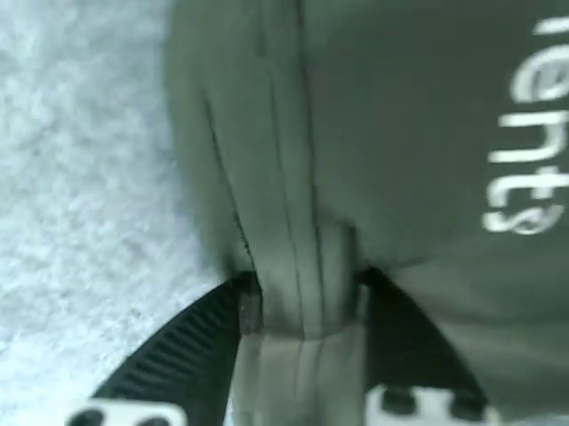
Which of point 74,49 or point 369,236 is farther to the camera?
point 369,236

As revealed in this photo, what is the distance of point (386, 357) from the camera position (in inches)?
3.55

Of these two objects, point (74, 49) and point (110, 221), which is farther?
point (110, 221)

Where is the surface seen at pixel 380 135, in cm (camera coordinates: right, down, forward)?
(2.3, -1.8, 9.3)

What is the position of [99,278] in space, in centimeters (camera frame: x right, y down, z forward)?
(-5.1, 1.8, 11.2)

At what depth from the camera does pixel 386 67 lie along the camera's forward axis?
85mm

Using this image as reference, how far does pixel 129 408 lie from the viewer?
74mm

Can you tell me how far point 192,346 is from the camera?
96 millimetres

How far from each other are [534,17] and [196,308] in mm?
104

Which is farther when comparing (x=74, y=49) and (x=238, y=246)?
(x=238, y=246)

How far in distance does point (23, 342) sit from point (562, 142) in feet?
0.52

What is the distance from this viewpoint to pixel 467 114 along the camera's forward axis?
9.2 centimetres

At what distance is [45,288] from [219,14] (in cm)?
8.7

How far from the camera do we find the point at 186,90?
0.08 metres

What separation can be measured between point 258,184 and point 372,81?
0.04 meters

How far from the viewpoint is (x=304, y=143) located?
9.2cm

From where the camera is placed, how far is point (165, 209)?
10.2 cm

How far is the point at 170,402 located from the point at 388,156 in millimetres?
72

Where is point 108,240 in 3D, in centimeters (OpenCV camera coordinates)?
(-4.6, 0.7, 10.5)

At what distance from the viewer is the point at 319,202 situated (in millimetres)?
101

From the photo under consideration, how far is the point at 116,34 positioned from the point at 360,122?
5.4 centimetres
